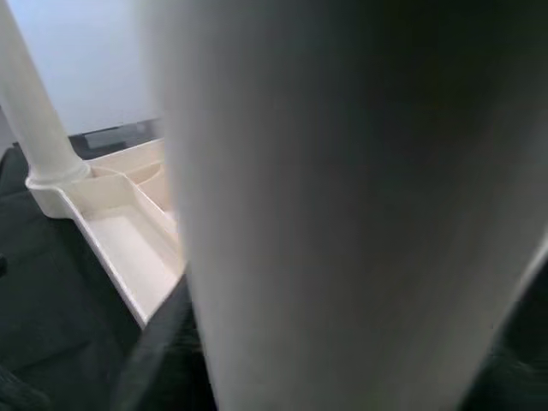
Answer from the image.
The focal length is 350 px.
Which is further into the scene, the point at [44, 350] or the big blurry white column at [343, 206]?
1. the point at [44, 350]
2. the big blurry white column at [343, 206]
1.
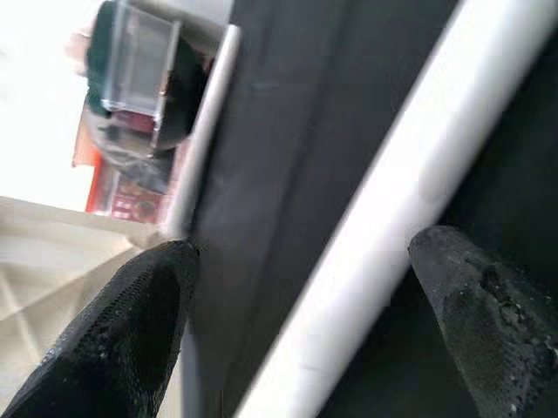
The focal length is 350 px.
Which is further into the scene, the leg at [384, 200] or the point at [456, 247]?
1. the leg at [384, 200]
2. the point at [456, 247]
1.
